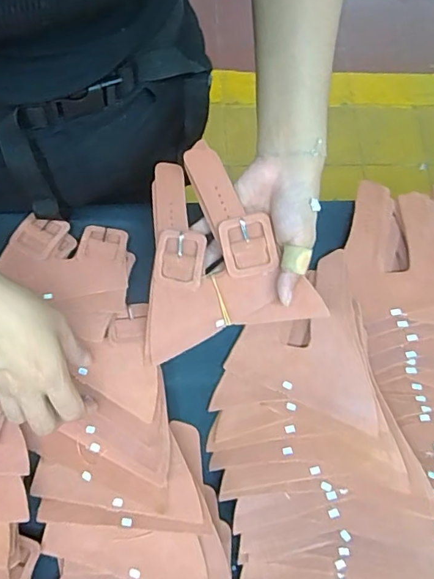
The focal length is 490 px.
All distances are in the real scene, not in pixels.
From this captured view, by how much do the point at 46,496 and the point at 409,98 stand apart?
59.58 inches

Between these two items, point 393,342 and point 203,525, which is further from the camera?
point 393,342

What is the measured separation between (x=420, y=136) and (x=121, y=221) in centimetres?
126.0

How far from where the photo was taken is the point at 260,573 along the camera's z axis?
0.461 m

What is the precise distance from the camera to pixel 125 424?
1.449 ft

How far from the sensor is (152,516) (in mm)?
434

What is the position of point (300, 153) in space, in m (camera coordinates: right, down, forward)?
(0.068, -0.111, 0.394)

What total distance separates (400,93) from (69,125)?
1419 mm

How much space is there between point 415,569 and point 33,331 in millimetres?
361

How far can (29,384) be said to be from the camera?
0.379 m

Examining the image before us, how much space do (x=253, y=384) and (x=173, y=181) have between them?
0.211 m

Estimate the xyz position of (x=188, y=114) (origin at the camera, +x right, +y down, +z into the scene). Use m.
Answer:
(-0.028, -0.169, 0.459)

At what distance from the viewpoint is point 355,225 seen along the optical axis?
1.784ft

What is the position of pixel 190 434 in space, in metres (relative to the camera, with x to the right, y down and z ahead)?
(-0.027, 0.140, 0.494)

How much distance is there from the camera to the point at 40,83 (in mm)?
314

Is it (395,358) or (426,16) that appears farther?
(426,16)

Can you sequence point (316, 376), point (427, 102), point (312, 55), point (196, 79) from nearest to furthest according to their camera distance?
point (312, 55) < point (196, 79) < point (316, 376) < point (427, 102)

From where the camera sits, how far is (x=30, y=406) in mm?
390

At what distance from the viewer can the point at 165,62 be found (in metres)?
0.376

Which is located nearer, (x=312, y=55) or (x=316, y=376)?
(x=312, y=55)

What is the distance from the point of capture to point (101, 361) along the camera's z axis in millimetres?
462

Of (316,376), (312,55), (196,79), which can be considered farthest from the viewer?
(316,376)

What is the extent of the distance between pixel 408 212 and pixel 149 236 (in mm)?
292
